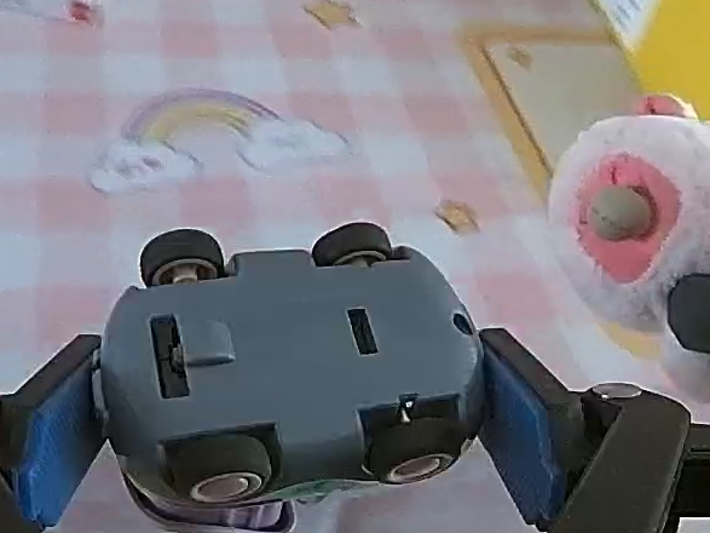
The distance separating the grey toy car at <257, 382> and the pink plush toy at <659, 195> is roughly 5.0 inches.
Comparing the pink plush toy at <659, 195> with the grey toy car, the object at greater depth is the pink plush toy.
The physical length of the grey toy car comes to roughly 2.1 inches.
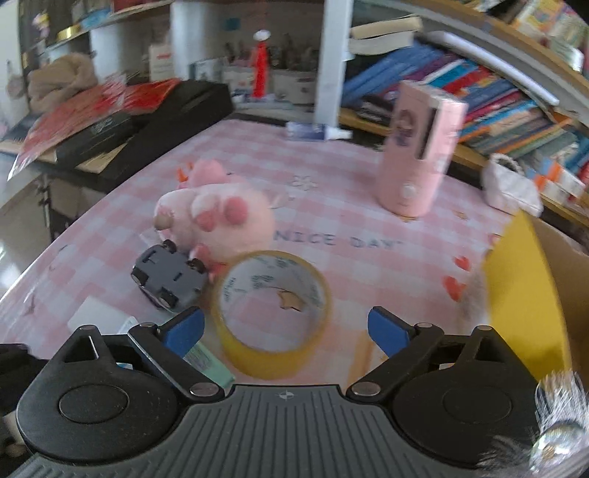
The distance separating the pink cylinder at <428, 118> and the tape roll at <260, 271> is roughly 9.1 inches.
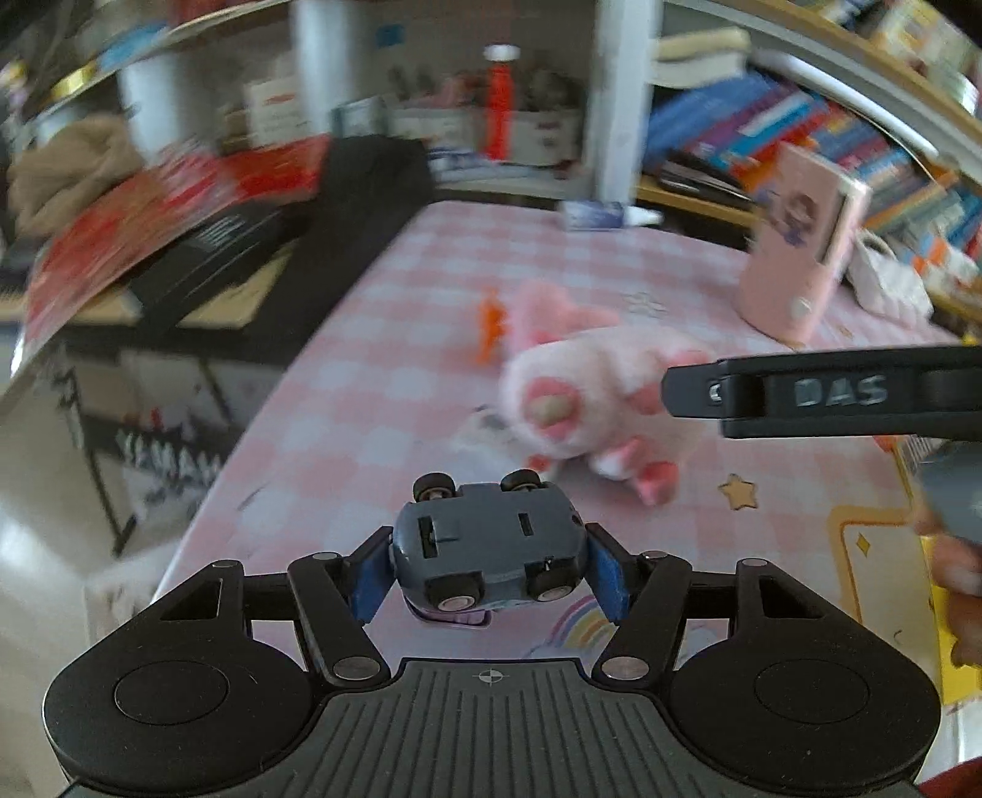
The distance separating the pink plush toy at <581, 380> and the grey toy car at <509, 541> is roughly 4.1 inches.
